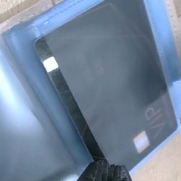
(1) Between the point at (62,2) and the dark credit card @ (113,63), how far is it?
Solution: 36 millimeters
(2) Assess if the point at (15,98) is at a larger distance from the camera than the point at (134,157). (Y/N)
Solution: N
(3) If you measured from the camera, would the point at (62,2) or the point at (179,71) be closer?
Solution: The point at (62,2)
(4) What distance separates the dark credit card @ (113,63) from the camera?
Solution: 149 millimeters
